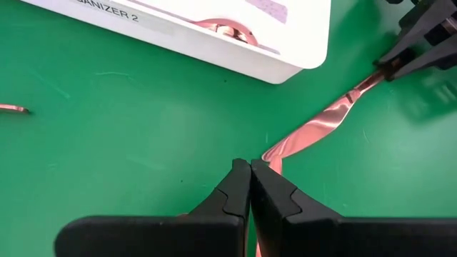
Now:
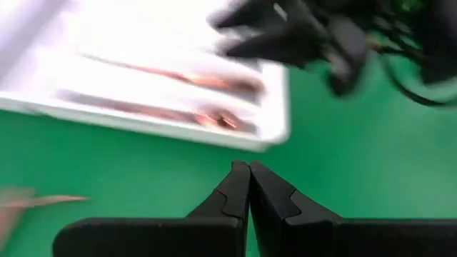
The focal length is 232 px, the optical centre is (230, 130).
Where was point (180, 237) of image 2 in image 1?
on the gripper
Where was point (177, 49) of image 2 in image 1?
out of view
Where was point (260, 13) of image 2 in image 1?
out of view
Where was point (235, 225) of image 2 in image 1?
on the gripper
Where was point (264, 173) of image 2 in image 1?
on the gripper
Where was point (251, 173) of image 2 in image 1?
on the gripper
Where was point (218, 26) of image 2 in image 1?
out of view
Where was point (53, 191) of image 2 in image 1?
out of view
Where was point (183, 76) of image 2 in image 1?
out of view
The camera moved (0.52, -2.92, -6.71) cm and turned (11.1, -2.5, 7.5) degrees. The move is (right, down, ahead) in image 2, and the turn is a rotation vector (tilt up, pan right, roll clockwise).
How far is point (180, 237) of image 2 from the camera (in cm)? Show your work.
In image 1: it moves with the camera, so can't triangulate
Depth by eye ~ 3.5 cm
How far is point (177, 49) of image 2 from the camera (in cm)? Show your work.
In image 1: out of view, so can't triangulate
Depth by eye ~ 31.9 cm
